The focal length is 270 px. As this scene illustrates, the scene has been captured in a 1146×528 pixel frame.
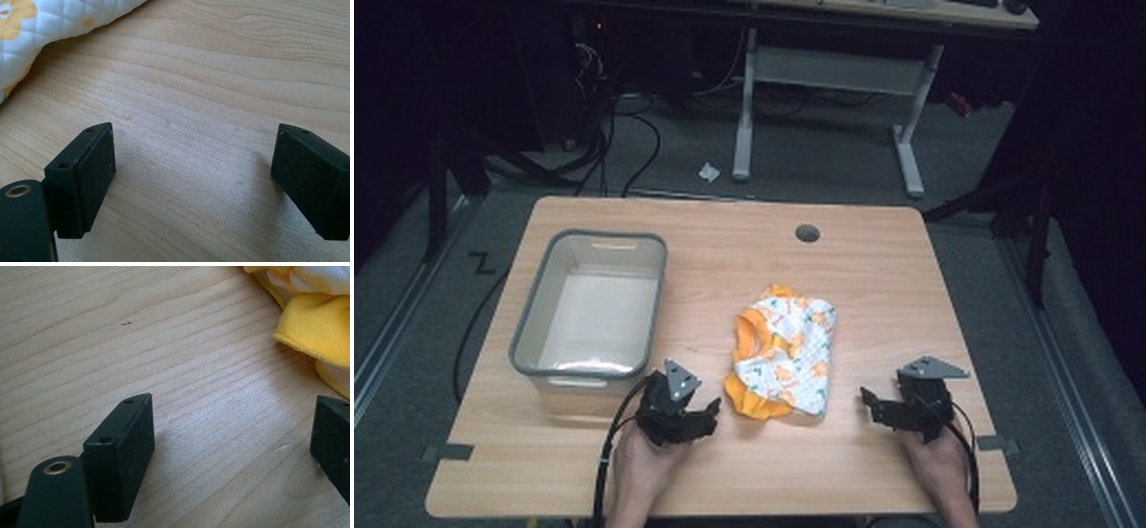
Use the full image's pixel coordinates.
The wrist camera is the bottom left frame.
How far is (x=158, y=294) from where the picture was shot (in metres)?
0.153

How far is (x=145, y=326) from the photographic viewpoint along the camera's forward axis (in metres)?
0.141

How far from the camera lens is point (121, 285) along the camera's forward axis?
0.521 feet

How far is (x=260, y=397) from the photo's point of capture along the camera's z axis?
0.115 meters

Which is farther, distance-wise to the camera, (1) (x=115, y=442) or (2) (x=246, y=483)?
(2) (x=246, y=483)

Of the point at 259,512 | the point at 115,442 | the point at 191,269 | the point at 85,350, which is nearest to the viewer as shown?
the point at 115,442

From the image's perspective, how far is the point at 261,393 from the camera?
0.380ft

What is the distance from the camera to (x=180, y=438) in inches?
4.32

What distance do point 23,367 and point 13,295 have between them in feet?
0.176

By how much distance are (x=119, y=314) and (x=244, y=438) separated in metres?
0.092

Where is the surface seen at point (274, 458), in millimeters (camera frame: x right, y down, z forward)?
(38, 24, 101)

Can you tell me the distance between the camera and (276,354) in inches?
4.94

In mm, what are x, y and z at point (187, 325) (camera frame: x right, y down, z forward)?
(7, -36, 139)

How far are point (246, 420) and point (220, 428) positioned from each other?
0.038 feet

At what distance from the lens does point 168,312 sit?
0.475 ft

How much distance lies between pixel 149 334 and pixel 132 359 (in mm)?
17

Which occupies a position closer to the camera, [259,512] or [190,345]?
[259,512]

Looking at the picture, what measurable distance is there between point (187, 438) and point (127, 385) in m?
0.037

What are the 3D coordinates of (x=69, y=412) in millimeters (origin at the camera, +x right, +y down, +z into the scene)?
(-44, 6, 121)

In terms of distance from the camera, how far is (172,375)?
0.125m

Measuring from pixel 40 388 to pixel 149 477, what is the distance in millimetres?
65

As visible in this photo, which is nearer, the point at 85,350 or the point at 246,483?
the point at 246,483

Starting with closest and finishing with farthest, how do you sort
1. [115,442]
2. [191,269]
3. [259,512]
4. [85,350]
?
1. [115,442]
2. [259,512]
3. [85,350]
4. [191,269]
